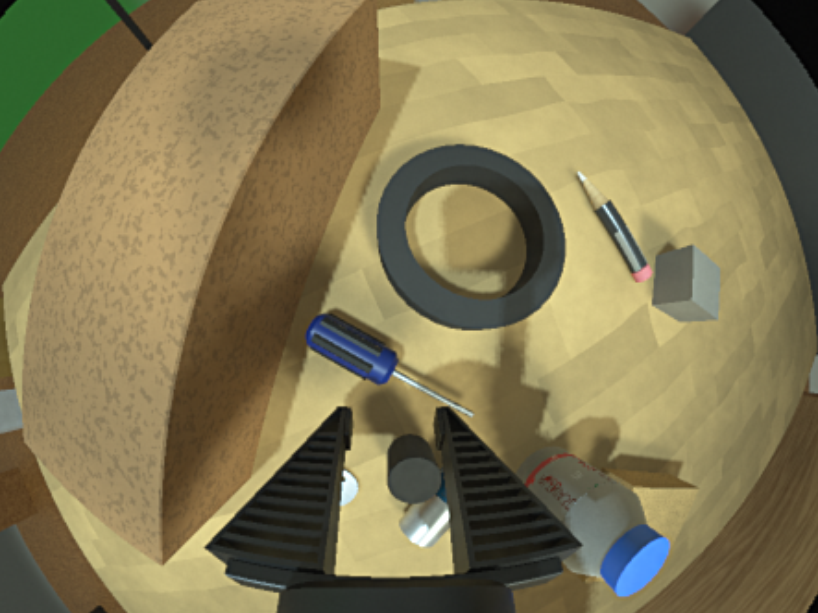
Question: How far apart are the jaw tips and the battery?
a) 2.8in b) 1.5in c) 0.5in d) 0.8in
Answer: a)

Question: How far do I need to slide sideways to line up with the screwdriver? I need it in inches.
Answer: Left 0.6in.

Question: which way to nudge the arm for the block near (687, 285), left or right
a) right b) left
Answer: a)

